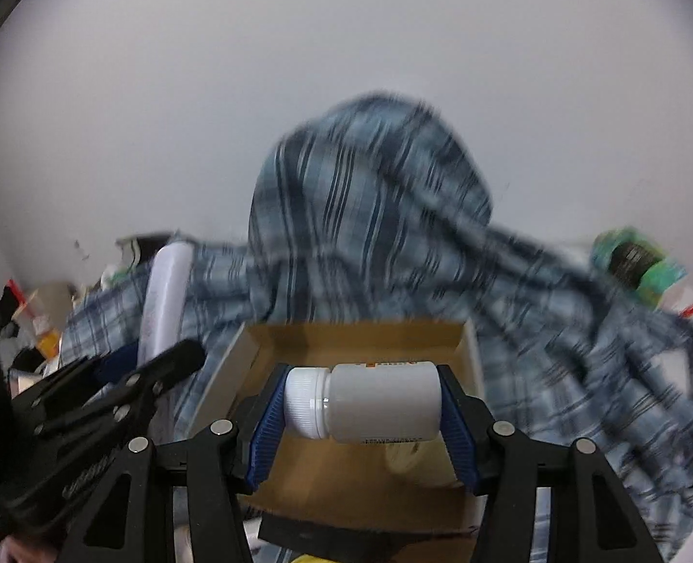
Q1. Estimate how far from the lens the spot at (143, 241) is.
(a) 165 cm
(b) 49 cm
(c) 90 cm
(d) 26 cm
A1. b

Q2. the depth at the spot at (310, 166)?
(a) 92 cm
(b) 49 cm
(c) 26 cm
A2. c

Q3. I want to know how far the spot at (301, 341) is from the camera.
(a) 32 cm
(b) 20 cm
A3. a

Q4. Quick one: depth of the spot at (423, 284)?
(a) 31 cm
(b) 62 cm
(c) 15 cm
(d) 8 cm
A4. a

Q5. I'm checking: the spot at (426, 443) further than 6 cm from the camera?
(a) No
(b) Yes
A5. b

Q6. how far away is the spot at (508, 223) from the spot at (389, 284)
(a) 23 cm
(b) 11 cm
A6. a

